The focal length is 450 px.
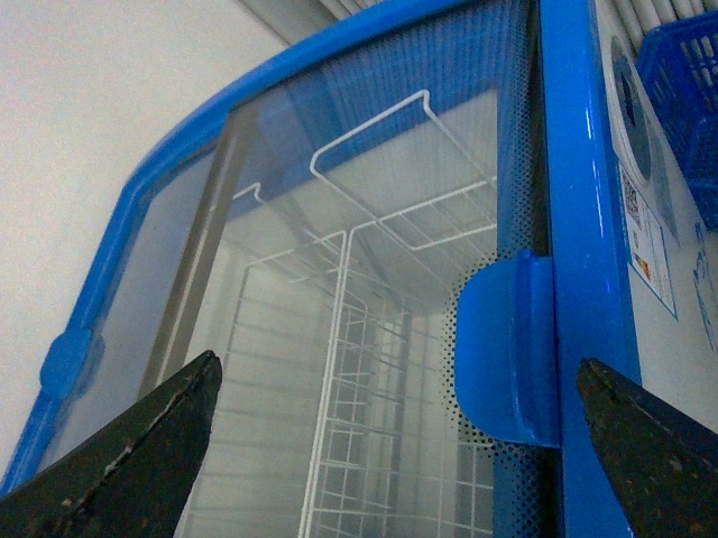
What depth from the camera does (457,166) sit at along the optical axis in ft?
1.27

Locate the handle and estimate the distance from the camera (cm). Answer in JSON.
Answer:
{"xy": [505, 349], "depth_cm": 17.6}

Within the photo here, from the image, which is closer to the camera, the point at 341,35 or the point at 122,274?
the point at 341,35

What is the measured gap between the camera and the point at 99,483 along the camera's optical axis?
62 mm

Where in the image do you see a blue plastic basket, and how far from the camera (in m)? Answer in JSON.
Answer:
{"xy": [684, 67], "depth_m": 0.804}

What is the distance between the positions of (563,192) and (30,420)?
0.57 metres

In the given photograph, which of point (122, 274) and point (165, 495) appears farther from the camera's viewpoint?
point (122, 274)

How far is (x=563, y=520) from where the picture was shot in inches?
5.93

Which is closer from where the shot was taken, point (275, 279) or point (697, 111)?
point (275, 279)

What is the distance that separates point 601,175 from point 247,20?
2.843 feet

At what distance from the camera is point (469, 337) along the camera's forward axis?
7.45 inches

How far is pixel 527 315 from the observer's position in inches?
7.04

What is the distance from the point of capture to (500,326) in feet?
0.60

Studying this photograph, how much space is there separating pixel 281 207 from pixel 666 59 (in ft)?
2.51

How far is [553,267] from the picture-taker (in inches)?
7.42

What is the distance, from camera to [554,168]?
20.9cm

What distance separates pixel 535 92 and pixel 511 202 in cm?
6.9

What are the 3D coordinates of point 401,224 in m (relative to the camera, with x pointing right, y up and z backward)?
(0.046, 0.055, -0.485)

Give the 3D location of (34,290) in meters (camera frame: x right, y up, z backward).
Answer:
(-0.387, -0.019, -0.529)
